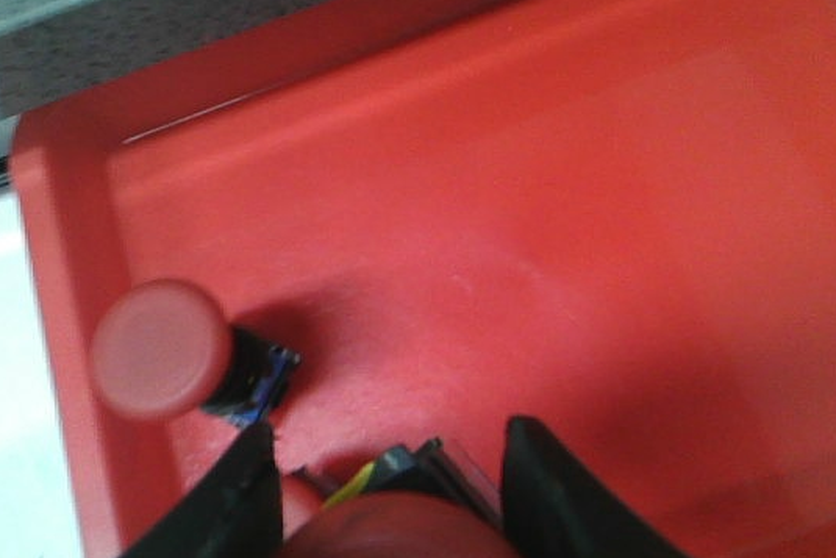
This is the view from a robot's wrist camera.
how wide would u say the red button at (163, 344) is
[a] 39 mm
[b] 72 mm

a

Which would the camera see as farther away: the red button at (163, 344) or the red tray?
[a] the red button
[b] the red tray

b

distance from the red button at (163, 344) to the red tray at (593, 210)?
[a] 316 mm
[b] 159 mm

b

